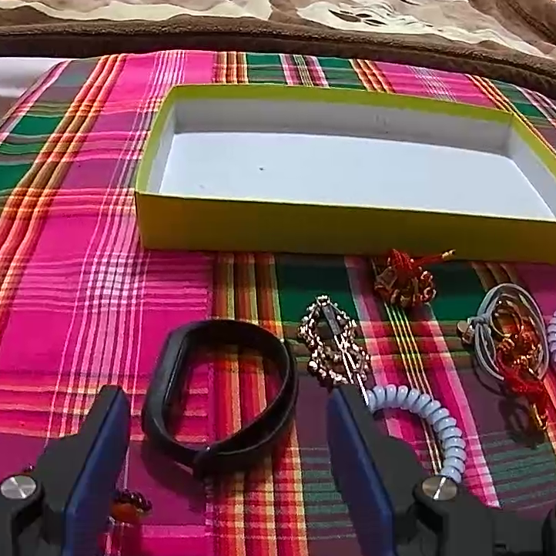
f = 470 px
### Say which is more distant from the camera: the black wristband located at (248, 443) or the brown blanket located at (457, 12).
the brown blanket

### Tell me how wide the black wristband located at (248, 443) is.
around 5.2 cm

